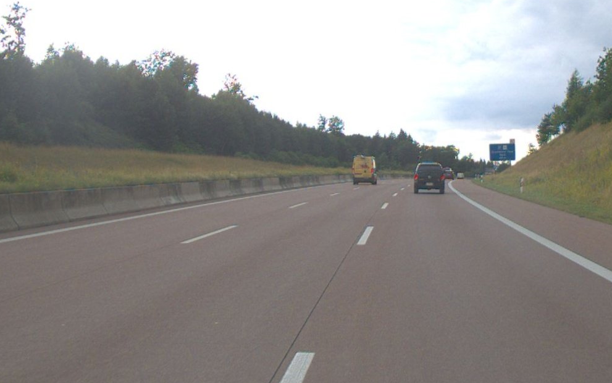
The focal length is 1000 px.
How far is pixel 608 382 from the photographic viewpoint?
7.08 m

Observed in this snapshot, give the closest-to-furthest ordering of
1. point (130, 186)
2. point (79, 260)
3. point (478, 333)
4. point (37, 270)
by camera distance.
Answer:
point (478, 333) → point (37, 270) → point (79, 260) → point (130, 186)

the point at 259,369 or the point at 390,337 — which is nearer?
the point at 259,369

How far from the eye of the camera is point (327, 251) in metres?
17.9

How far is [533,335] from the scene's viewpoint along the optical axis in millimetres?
9105

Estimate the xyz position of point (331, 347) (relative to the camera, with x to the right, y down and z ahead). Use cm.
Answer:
(22, 126, 850)

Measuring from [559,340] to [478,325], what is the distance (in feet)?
3.31

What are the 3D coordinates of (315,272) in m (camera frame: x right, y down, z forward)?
(0.15, 1.12, 14.62)

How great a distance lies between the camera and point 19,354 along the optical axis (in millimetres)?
8358

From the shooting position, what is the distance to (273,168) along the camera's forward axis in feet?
233

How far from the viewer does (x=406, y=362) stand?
7877 millimetres

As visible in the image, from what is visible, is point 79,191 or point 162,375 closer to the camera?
point 162,375

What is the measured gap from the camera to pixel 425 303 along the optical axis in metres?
11.2

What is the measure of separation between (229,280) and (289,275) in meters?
0.89

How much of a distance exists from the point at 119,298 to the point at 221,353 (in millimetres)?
3854

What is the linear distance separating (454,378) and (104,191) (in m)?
24.9

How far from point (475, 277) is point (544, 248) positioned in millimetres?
5435

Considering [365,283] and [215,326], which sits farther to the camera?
[365,283]

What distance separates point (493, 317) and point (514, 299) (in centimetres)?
145

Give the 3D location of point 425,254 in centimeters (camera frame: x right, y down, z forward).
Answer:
(212, 106, 1768)

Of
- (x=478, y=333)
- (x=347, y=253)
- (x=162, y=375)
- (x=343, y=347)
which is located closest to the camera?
(x=162, y=375)

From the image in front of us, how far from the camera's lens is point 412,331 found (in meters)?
9.33

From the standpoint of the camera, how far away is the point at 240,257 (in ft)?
55.7
